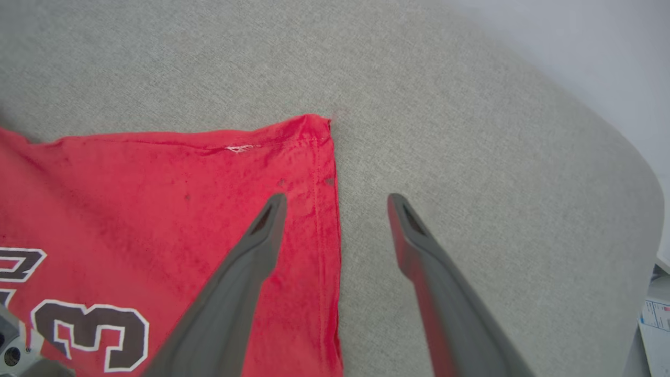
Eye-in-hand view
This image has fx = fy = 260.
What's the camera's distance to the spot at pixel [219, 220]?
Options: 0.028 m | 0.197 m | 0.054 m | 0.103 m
0.197 m

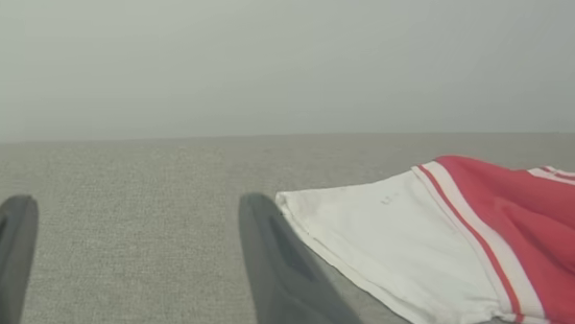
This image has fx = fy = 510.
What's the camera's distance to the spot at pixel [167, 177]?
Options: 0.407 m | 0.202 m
0.407 m

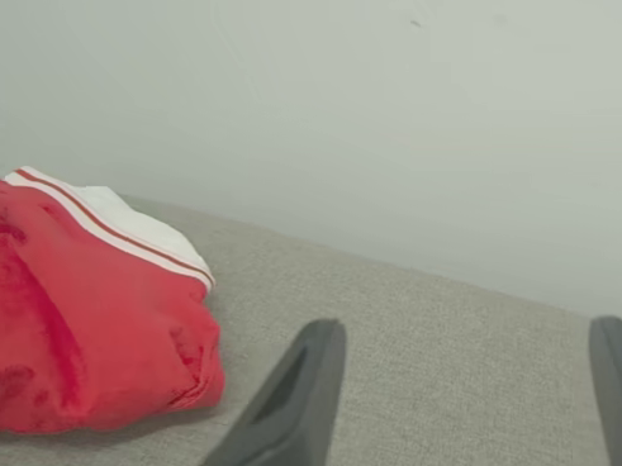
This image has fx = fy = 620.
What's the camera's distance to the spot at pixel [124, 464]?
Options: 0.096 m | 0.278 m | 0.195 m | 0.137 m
0.278 m

